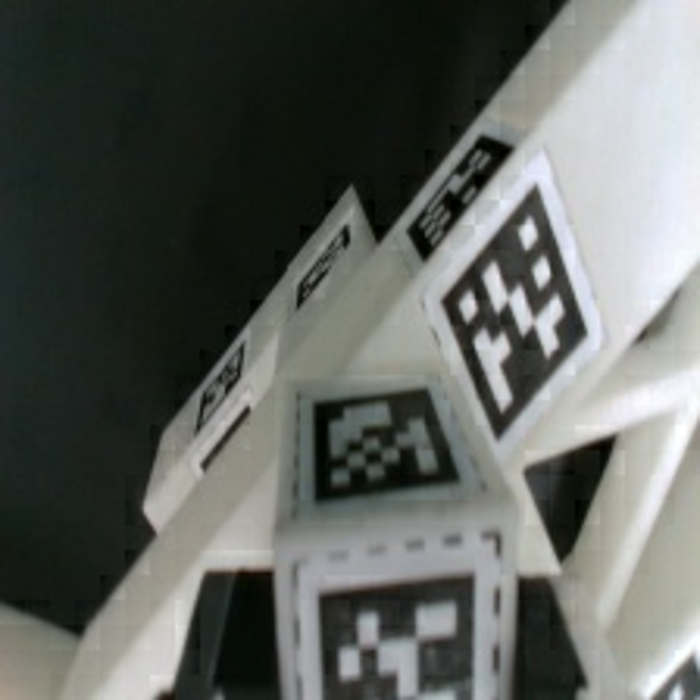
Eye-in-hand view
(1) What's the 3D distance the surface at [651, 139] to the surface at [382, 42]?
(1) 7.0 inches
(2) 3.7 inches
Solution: (2)
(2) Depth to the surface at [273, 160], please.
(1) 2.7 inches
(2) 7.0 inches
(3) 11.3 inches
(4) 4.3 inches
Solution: (2)
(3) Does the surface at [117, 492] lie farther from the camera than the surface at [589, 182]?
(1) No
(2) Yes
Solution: (2)
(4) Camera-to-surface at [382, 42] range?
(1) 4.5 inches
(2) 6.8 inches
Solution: (2)
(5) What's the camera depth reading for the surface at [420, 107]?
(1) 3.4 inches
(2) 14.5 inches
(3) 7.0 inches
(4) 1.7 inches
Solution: (3)
